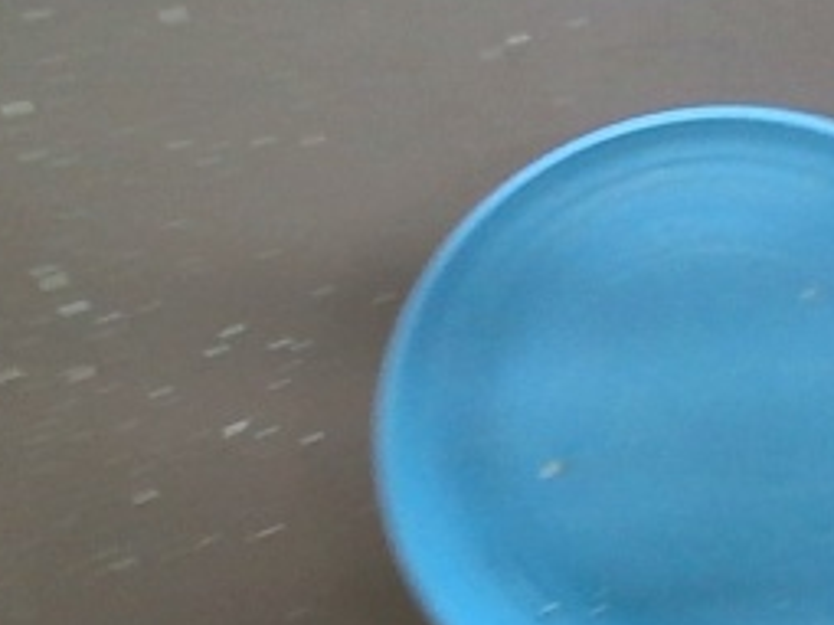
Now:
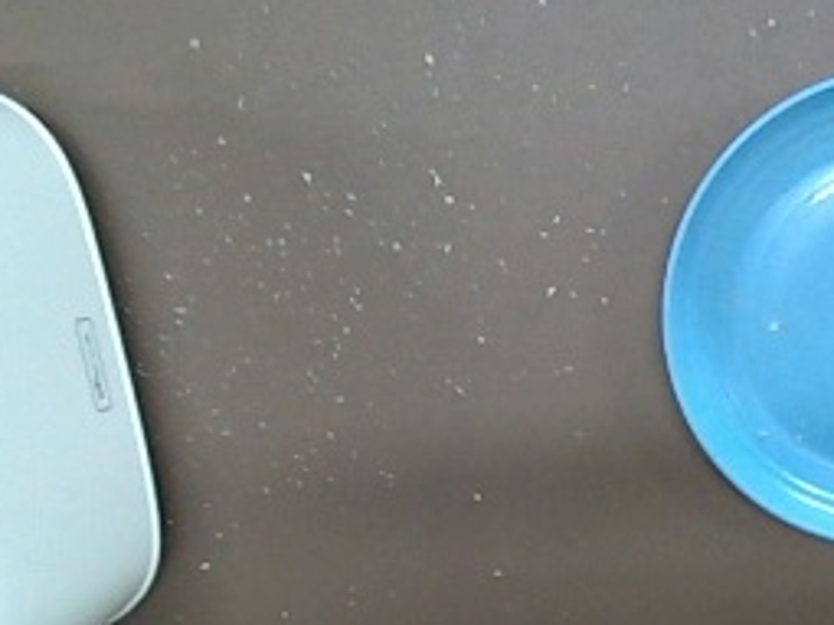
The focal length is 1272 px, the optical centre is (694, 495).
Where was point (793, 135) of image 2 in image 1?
[553, 208]
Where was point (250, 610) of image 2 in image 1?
out of view
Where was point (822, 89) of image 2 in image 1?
[586, 145]
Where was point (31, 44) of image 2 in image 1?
out of view
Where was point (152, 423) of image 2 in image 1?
out of view
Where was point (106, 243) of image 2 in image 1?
out of view
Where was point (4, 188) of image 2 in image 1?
out of view
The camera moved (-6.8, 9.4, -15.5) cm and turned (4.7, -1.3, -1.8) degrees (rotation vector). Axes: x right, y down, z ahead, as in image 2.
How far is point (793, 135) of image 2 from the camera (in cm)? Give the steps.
Match in image 1: (553, 208)
Lens distortion: small
With the camera's turn undone = (553, 208) rotated by (-4.7, 1.3, 1.8) degrees = (591, 313)
Shift in x = 591 - 793 = -202 px
Pixels from centre = 591 - 694 = -103 px
Depth = (focal length * move right - pixels from centre * move ahead) / shift = (1272 * (-6.8) - (-103) * (-15.5)) / (-202) = (-8649.6 - 1596.5) / (-202) = -10246.1 / (-202) = 50.7 cm
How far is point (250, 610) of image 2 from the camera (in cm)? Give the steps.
Match in image 1: out of view, so can't triangulate
Depth by eye ≈ 57.2 cm
